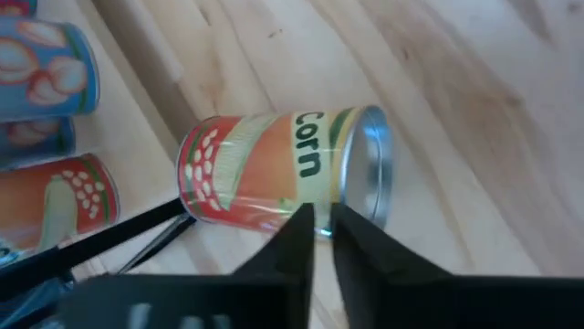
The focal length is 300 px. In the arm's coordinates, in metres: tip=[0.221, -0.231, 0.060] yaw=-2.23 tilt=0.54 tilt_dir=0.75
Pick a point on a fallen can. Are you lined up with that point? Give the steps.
Fallen can: pixel (284, 172)
Spot straight below the gripper: (362, 184)
Error right in the picture ≈ -0.018 m
Error up in the picture ≈ 0.014 m
Picture right, in the arm's axes = (cos(yaw), sin(yaw)) = (cos(-2.23), sin(-2.23)) = (-0.612, -0.790)
Picture up, in the arm's axes = (-sin(yaw), cos(yaw)) = (0.790, -0.612)
Move = error right × picture right + error up × picture up = -0.018 × (-0.612, -0.790) + 0.014 × (0.790, -0.612) = (0.022, 0.006) m
New position = tip + move = (0.221, -0.231) + (0.022, 0.006) = (0.243, -0.225) m
Length of the move = √(0.022² + 0.006²) = 0.023 m
Lined up (within 0.02 m)? 0.023 ≥ 0.02, so no
